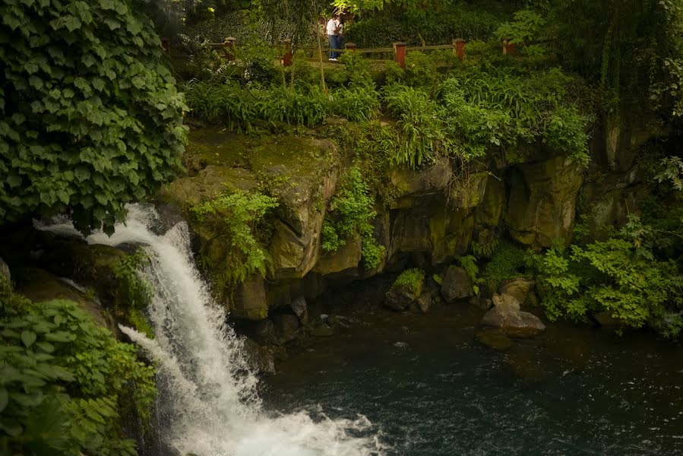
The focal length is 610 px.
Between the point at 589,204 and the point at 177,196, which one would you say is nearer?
the point at 177,196

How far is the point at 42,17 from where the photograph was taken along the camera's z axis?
320 inches

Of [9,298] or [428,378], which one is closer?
[9,298]

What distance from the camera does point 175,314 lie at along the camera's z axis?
10.8 m

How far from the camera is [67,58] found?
27.8 ft

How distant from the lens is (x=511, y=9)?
22281 mm

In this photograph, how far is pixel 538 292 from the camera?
16.5 m

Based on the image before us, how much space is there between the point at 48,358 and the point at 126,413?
8.16 ft

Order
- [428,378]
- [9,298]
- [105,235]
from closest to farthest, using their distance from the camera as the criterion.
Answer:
[9,298], [105,235], [428,378]

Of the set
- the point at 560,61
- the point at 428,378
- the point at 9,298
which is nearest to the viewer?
the point at 9,298

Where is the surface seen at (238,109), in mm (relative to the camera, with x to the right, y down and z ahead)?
(-2325, -2676, 13750)

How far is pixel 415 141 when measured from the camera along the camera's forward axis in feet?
46.4

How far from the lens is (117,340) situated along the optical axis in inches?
346

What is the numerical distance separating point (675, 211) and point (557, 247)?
3.09 m

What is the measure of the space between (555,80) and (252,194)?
30.9ft

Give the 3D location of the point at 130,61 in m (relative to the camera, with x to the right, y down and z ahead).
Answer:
(-3.14, -2.47, 9.09)

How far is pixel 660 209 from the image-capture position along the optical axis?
56.0 ft

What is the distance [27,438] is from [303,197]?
7.50 metres

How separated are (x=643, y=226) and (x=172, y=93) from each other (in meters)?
12.5

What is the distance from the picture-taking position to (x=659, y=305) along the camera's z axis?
14898 mm

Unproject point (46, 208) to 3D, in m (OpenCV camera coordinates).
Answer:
(-4.05, -0.27, 8.40)

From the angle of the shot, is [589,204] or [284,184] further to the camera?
[589,204]

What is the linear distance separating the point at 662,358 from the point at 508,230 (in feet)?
17.3
